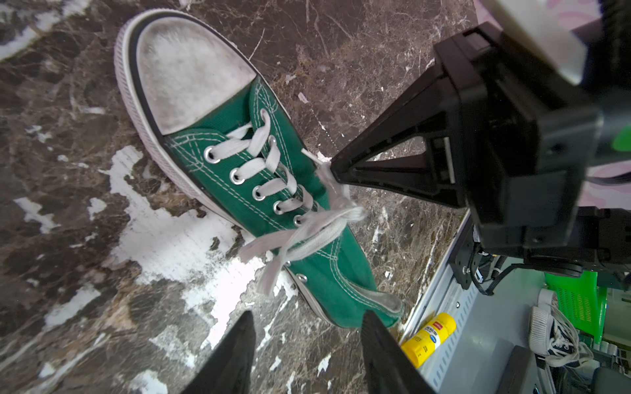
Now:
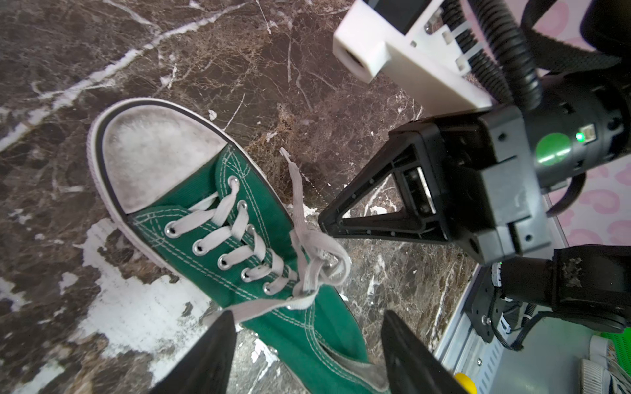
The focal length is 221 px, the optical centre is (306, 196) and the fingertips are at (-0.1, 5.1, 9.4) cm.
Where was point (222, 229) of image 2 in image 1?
[256, 160]
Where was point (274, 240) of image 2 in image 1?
[300, 179]
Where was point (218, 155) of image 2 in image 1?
[250, 85]
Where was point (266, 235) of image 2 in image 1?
[292, 173]
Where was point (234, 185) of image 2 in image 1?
[267, 117]
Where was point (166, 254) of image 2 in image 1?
[204, 179]
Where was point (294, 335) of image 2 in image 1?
[320, 265]
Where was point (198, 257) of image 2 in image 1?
[235, 185]
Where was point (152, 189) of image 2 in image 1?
[191, 110]
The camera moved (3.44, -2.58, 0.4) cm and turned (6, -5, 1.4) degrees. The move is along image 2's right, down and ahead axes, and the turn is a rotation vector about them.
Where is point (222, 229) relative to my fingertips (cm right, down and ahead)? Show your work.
Same point in image 1: (256, 160)
Lens distortion: small
Without the rotation = (256, 160) rotated by (-6, 5, -1.4) degrees = (276, 185)
Disparity in x = 276 - 222 = 54 px
Pixels from centre = 276 - 306 = -30 px
Depth = (focal length * move right - pixels from centre * move ahead) / disparity = (221 * 3.44 - (-30) * 0.4) / 54 = (760.24 - (-12)) / 54 = 772.24 / 54 = 14.3 cm
Right of the camera = (x - centre x) * depth / focal length = (222 - 306) * 14.3 / 221 = -5.4 cm
Down from the camera = (y - centre y) * depth / focal length = (229 - 196) * 14.3 / 221 = 2.1 cm
From the fingertips = (right, down, depth) - fingertips = (-5.4, 2.1, 14.3) - (-0.1, 5.1, 9.4) = (-5.3, -3.0, 4.9) cm
Between the fingers? no
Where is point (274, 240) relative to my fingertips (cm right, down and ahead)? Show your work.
Same point in image 1: (300, 179)
Lens distortion: small
Without the rotation = (300, 179) rotated by (-6, 5, -1.4) degrees = (319, 202)
Disparity in x = 319 - 274 = 45 px
Pixels from centre = 319 - 306 = 13 px
Depth = (focal length * move right - pixels from centre * move ahead) / disparity = (221 * 3.44 - 13 * 0.4) / 45 = (760.24 - 5.2) / 45 = 755.04 / 45 = 16.8 cm
Right of the camera ≈ -2.4 cm
Down from the camera ≈ 3.1 cm
From the fingertips = (right, down, depth) - fingertips = (-2.4, 3.1, 16.8) - (-0.1, 5.1, 9.4) = (-2.3, -2.0, 7.4) cm
Between the fingers? no
